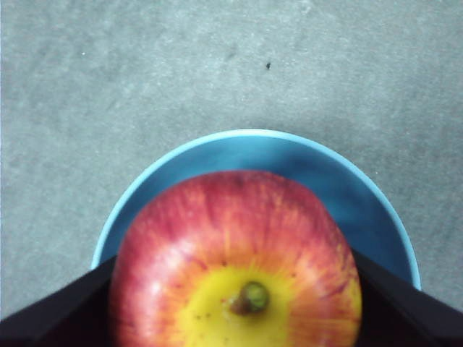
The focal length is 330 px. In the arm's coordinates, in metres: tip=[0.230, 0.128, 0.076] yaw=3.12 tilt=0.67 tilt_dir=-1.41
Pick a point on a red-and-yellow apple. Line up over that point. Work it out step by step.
Red-and-yellow apple: pixel (239, 254)
Spot straight below the gripper: (239, 250)
Gap right in the image ≈ 0.006 m
Gap up in the image ≈ -0.003 m
Image right, in the arm's axes = (cos(yaw), sin(yaw)) = (cos(3.12), sin(3.12)) = (-1.000, 0.022)
Image up, in the arm's axes = (-sin(yaw), cos(yaw)) = (-0.022, -1.000)
Move = gap right × image right + gap up × image up = 0.006 × (-1.000, 0.022) + (-0.003) × (-0.022, -1.000) = (-0.006, 0.003) m
New position = tip + move = (0.230, 0.128) + (-0.006, 0.003) = (0.224, 0.131) m
Distance to move = √((-0.006)² + 0.003²) = 0.007 m
Already lined up (within 0.02 m)? 0.007 < 0.02, so yes
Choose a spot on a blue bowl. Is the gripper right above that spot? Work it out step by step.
Blue bowl: pixel (289, 155)
Spot straight below the gripper: (239, 250)
Gap right in the image ≈ 0.020 m
Gap up in the image ≈ 0.040 m
Image right, in the arm's axes = (cos(yaw), sin(yaw)) = (cos(3.12), sin(3.12)) = (-1.000, 0.022)
Image up, in the arm's axes = (-sin(yaw), cos(yaw)) = (-0.022, -1.000)
Move = gap right × image right + gap up × image up = 0.020 × (-1.000, 0.022) + 0.040 × (-0.022, -1.000) = (-0.021, -0.040) m
New position = tip + move = (0.230, 0.128) + (-0.021, -0.040) = (0.209, 0.088) m
Distance to move = √((-0.021)² + (-0.040)²) = 0.045 m
Lined up (within 0.02 m)? 0.045 ≥ 0.02, so no
